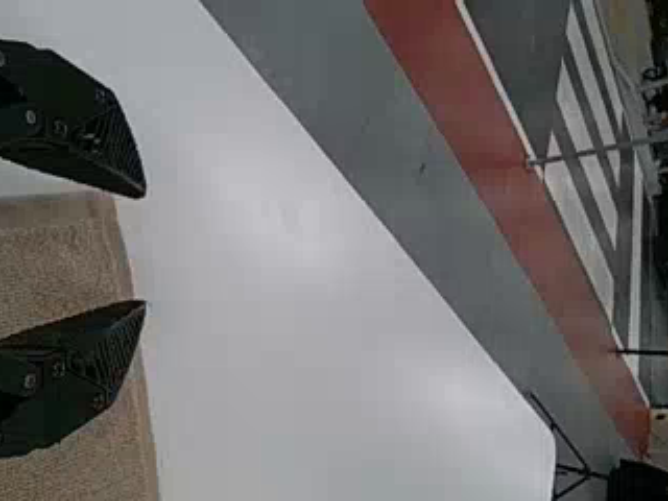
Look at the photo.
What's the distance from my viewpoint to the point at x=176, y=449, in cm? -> Roughly 26.3 cm.
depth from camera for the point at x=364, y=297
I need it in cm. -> About 40.9 cm from the camera.
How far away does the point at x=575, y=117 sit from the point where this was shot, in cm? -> Maybe 446.3 cm.
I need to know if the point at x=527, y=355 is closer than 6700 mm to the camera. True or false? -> True.
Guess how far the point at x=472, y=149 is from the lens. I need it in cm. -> Estimated at 260.2 cm.
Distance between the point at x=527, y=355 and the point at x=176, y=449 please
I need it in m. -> approx 3.026 m
